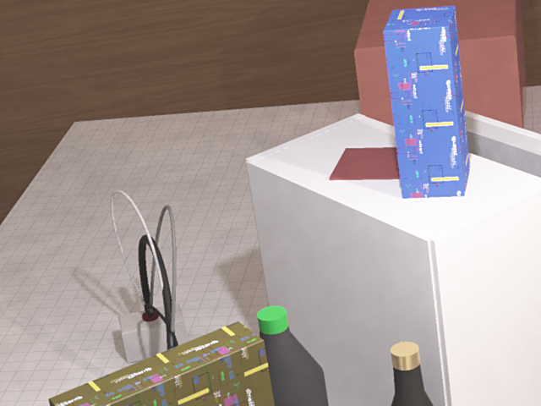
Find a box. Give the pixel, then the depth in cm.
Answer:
[428,101], 154.6 cm

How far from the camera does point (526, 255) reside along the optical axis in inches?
62.38

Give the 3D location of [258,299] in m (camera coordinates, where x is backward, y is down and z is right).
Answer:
(-2.152, 0.145, -0.018)

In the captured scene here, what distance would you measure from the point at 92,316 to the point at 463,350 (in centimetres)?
77.7

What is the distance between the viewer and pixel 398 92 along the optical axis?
154.8cm

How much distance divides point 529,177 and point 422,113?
15.4 centimetres

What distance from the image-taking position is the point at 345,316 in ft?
5.57

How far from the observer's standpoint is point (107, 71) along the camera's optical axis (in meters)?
3.92

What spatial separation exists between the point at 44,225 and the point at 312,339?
863mm

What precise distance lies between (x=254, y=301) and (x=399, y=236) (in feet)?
2.09

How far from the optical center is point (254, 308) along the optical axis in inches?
83.75

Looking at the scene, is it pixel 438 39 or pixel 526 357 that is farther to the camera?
pixel 526 357

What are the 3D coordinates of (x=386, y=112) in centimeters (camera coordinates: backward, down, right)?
(-257.0, -16.2, 20.9)

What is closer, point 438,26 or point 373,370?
point 438,26

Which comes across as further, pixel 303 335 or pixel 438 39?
pixel 303 335

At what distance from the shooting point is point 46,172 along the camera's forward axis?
273.8cm

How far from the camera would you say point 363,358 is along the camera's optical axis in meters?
1.70

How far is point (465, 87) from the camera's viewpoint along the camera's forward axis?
2.53 m
